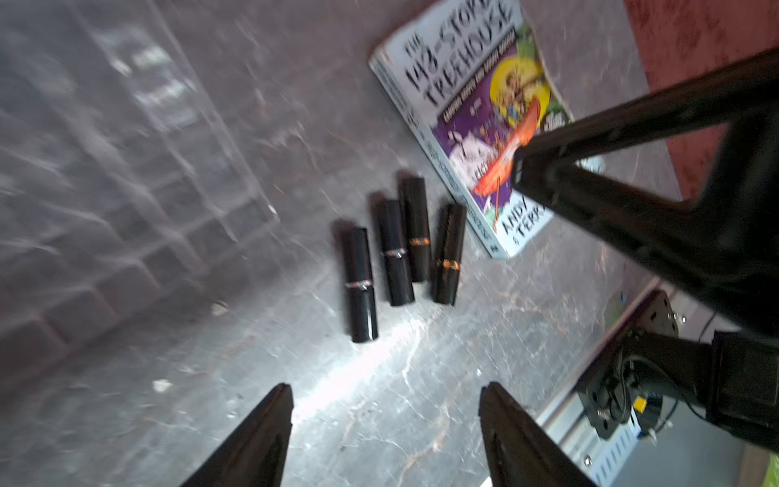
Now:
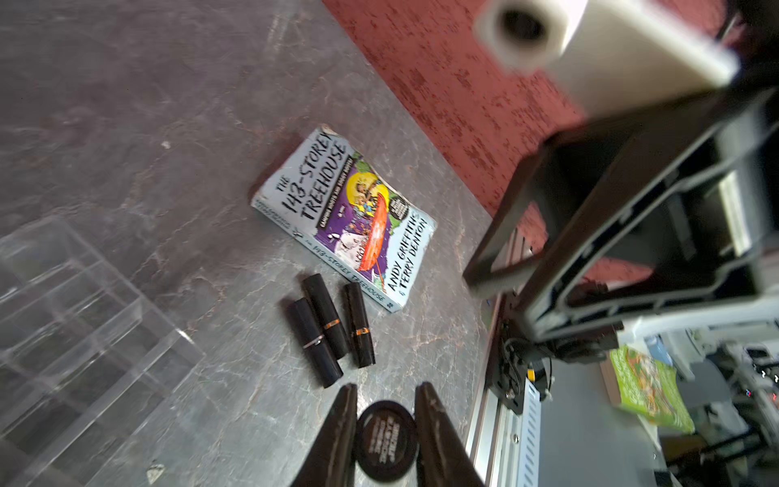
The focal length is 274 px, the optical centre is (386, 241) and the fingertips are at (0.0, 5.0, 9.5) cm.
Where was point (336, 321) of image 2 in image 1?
[426, 240]
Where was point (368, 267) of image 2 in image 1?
[485, 192]
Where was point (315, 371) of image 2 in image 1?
[386, 283]
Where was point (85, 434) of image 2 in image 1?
[170, 247]
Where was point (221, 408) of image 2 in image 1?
[286, 277]
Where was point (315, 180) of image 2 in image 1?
[455, 52]
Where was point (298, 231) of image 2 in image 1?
[413, 116]
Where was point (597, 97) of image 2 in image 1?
out of view
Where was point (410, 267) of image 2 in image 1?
[539, 212]
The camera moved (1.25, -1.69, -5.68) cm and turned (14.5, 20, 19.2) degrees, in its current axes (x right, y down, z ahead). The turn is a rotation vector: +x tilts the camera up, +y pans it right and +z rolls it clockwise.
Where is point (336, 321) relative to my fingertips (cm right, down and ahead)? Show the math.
Same point in image 1: (426, 240)
Lens distortion: small
With the camera's turn undone = (426, 240) rotated by (-14.5, -20, -19.2) degrees = (340, 313)
Shift in y = 313 - 321 = -8 px, too small to triangulate
Estimated depth ~ 26.3 cm
Right of the camera ~ -4.7 cm
Down from the camera ~ 7.1 cm
Offset = (right, down, depth) - fingertips = (-4.7, 7.1, 26.3) - (0.0, 5.0, 9.5) = (-4.7, 2.1, 16.8) cm
Is that point where the fingertips would close? no
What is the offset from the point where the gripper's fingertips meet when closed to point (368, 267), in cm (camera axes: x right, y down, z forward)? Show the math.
Same point in image 1: (485, 192)
Lens distortion: small, but non-square pixels can throw off triangulation
Estimated depth ~ 31.1 cm
Right of the camera ~ -2.0 cm
Down from the camera ~ 2.7 cm
Offset = (right, down, depth) - fingertips = (-2.0, 2.7, 31.1) - (0.0, 5.0, 9.5) = (-2.0, -2.3, 21.6) cm
Is that point where the fingertips would close? no
